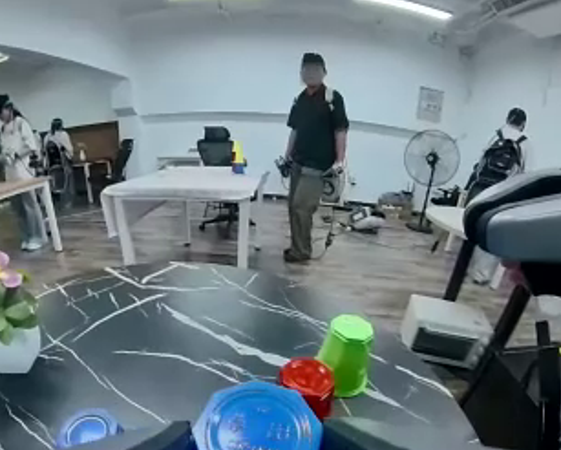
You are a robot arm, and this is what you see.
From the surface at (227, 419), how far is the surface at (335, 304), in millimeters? 419 millimeters.
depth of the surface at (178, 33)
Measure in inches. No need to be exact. 153 inches.
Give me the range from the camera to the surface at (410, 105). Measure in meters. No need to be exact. 4.28 meters.
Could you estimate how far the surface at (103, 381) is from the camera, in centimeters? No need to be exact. 25 centimeters.
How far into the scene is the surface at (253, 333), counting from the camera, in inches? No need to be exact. 15 inches.
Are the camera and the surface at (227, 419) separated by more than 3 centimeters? Yes.
